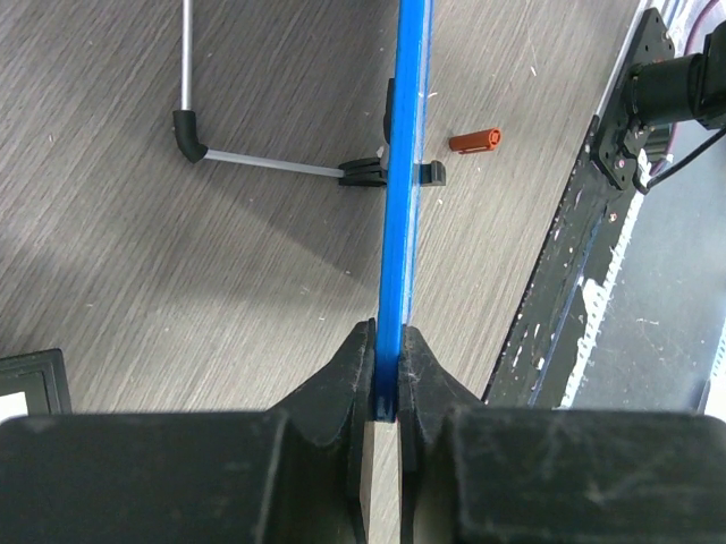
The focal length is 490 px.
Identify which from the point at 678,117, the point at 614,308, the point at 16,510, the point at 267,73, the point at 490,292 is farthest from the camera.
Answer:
the point at 614,308

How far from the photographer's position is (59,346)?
0.768 feet

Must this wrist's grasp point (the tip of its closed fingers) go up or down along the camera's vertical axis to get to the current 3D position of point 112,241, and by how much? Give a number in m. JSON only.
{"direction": "up", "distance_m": 0.033}

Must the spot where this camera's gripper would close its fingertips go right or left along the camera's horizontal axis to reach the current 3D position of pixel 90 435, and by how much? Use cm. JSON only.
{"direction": "left", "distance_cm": 2.5}

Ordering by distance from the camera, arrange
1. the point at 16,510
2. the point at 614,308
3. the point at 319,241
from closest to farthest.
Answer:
the point at 16,510 < the point at 319,241 < the point at 614,308

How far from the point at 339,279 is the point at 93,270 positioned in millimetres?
138

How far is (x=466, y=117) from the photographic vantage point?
1.224ft

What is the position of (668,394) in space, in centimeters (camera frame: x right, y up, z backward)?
(40.3, -16.2, -61.7)

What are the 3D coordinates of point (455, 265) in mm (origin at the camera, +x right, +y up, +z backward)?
(72, 5, -379)

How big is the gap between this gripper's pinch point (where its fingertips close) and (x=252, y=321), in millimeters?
155

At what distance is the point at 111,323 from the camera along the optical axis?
24.6 centimetres

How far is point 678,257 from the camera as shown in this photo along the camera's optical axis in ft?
1.987

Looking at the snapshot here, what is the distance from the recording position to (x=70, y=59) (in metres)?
0.228

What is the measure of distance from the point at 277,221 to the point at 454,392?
0.217 metres

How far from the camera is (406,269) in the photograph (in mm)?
121

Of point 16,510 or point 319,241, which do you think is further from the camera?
point 319,241

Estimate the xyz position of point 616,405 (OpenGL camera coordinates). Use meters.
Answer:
(0.288, -0.151, -0.536)

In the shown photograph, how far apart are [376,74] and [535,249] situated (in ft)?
0.709

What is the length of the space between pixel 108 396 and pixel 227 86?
0.171 metres

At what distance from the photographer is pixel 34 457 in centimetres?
3.4

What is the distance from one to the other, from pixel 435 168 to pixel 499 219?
11.6 cm

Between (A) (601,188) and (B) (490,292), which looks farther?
(A) (601,188)

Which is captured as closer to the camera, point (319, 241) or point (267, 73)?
point (267, 73)

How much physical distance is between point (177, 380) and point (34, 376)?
0.067 meters

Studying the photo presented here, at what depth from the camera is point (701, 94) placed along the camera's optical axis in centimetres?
42.9

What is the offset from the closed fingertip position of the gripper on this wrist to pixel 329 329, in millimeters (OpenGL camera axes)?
(-27, -18, -168)

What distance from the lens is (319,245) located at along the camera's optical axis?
30.8 cm
